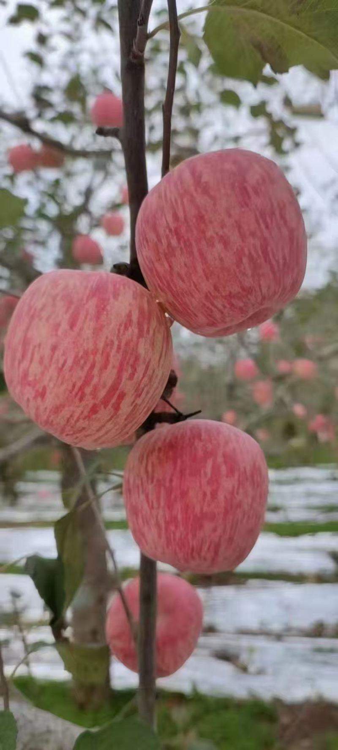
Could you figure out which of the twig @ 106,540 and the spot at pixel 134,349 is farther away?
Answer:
the twig @ 106,540
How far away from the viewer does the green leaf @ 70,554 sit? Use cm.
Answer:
48.6 centimeters
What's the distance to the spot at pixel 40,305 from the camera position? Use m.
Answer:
0.364 meters
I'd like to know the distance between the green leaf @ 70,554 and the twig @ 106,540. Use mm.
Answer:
24 millimeters
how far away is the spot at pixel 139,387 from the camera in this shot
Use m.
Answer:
0.360 meters
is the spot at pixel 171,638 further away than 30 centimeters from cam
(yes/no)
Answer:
yes
